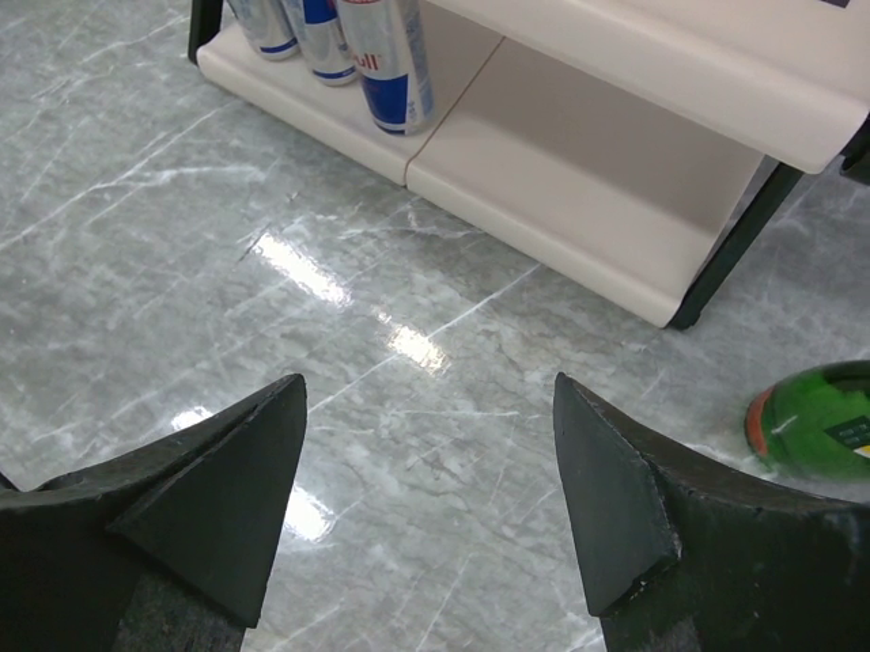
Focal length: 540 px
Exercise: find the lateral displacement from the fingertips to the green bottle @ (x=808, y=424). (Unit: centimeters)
right: 20.7
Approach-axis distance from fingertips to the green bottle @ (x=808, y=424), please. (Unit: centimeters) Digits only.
6.6
